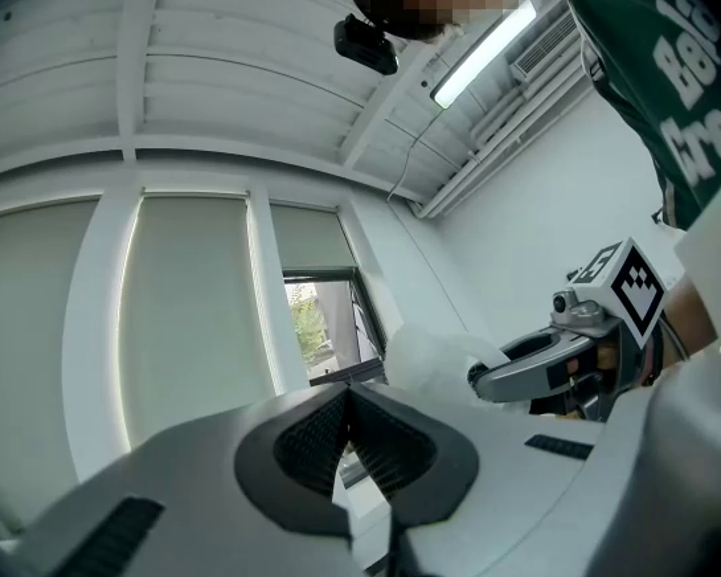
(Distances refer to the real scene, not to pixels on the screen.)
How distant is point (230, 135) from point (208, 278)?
1025 mm

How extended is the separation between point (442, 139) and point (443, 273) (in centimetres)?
149.1

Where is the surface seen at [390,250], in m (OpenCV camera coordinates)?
(0.264, -0.326, 1.702)

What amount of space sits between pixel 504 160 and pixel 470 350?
9.469 feet

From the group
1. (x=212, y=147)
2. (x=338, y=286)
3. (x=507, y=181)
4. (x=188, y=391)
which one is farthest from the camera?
(x=507, y=181)

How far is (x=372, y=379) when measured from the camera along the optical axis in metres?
1.342

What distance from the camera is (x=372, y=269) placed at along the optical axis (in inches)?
62.06

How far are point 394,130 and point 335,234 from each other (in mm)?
1167

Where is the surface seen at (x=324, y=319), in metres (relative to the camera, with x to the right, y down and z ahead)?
(-0.308, 0.271, 1.700)

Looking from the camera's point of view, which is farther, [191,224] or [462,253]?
[462,253]

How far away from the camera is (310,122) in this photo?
127.4 cm

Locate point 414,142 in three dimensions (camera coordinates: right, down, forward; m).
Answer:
(0.579, -1.504, 1.766)

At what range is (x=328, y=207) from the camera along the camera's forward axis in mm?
1803

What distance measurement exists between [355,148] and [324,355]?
172.1cm

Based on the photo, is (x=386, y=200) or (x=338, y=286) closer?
(x=338, y=286)

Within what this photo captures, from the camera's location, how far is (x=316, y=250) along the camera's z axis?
1516 mm

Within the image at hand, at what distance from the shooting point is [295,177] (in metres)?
1.485

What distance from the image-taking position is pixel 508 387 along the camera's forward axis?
119 mm

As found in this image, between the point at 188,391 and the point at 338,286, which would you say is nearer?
the point at 188,391

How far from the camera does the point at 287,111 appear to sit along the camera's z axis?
1.130 meters

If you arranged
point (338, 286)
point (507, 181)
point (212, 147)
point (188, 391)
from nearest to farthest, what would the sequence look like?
point (188, 391) → point (212, 147) → point (338, 286) → point (507, 181)

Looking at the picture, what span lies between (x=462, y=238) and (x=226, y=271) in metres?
2.571

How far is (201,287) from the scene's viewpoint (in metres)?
0.910
